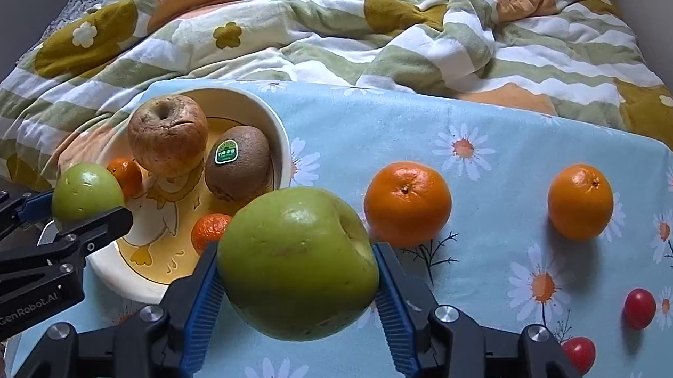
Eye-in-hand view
Question: For someone opposite the camera, to bring the wrinkled brown apple at [169, 130] closer to the large green apple at [296, 260], should I say move it to your left or right?
Answer: left

Question: Suppose someone rolled the wrinkled brown apple at [169, 130] directly at the large green apple at [296, 260]. Would it head toward the left or right of the photo?
Answer: right

Question: By the rule that equal-sized things look smaller with distance, which of two equal-sized objects at these positions would seem largest, the wrinkled brown apple at [169, 130] or the large green apple at [296, 260]?
Answer: the large green apple

Question: If the true camera distance of the wrinkled brown apple at [169, 130] were mistakenly recorded as the distance of the large green apple at [296, 260], would the recorded value for the large green apple at [296, 260] be too low or too high?
Answer: too high

